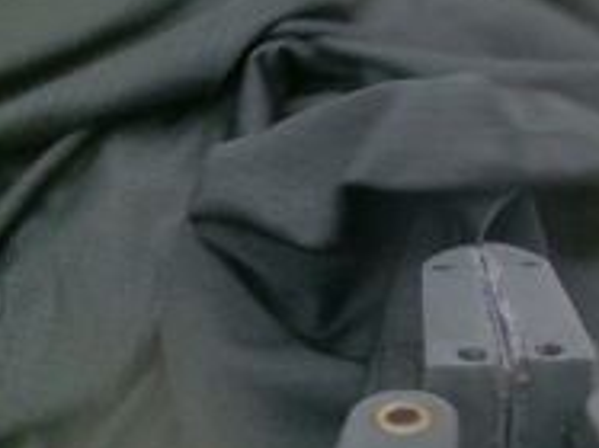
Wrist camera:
What's the depth to the black cloth @ (62, 200)? (Unit: m)
0.176
How far back from the lens is point (392, 33)? (Unit: m)
0.202
So how far away from us is point (229, 196) in this picture? (Unit: m)
0.140
Which is the more distant of point (293, 222) and point (373, 59)?
point (373, 59)
what depth is point (315, 363) at
(Unit: m)
0.136
What distance is there between the black cloth @ (62, 200) and point (315, 363)? (Unit: m)
0.077
